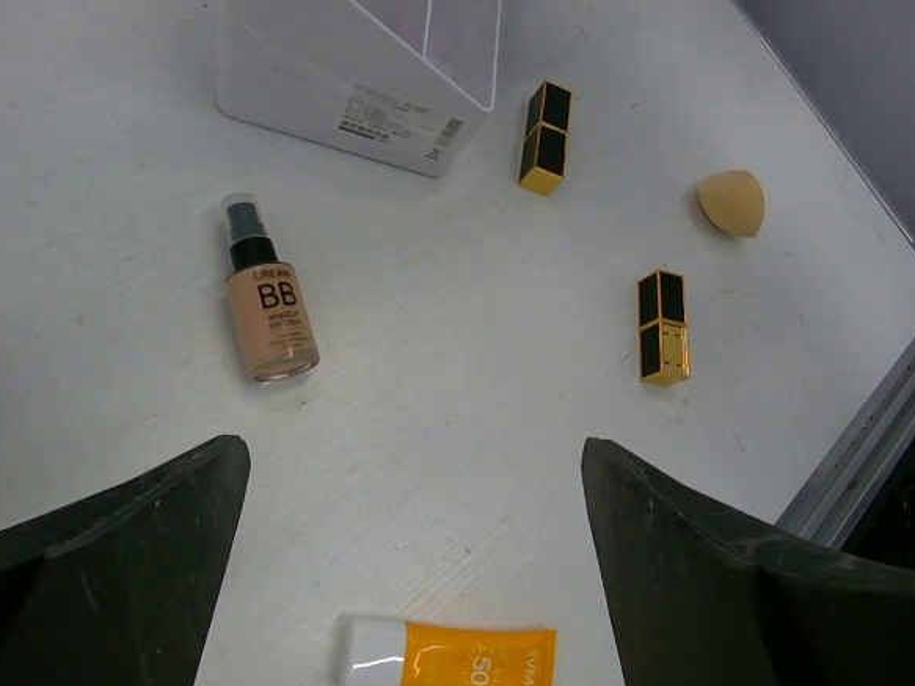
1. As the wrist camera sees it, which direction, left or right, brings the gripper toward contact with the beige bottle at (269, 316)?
left
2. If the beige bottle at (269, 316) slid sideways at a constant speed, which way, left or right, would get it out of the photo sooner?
left
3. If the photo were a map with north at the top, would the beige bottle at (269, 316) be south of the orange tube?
no
